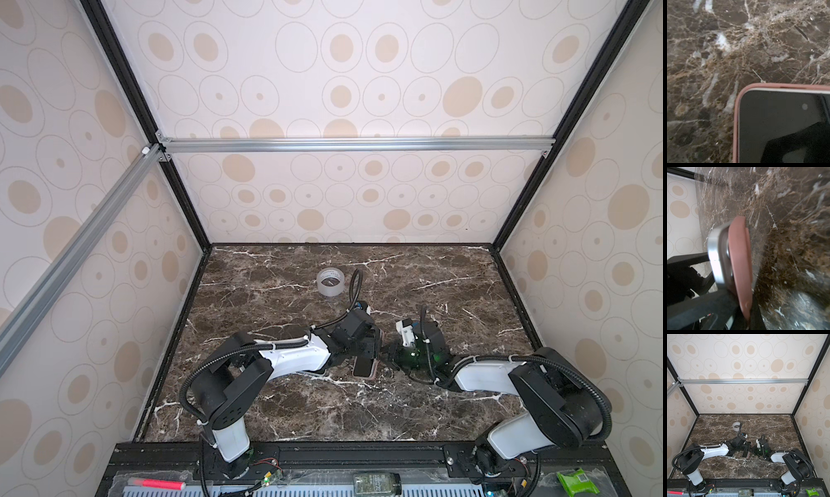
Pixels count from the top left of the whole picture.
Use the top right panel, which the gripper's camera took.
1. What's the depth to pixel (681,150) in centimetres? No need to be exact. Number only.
14
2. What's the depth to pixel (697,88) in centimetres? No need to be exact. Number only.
15
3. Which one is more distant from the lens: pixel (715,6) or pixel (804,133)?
pixel (715,6)
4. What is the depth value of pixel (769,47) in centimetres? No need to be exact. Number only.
16
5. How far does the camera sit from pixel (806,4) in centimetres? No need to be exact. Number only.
17
